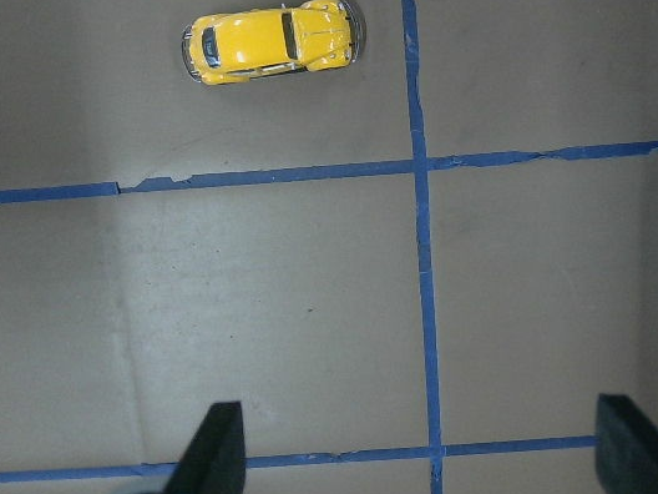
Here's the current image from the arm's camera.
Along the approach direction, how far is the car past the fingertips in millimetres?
252

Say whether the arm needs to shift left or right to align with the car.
left

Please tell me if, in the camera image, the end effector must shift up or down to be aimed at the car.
up

